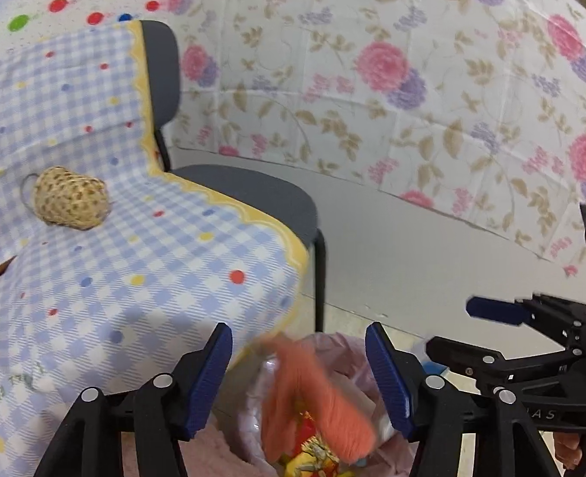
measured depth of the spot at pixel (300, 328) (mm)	750
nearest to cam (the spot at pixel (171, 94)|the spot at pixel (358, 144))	spot at pixel (171, 94)
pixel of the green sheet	Not in the image
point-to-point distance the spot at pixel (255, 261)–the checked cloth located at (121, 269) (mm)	139
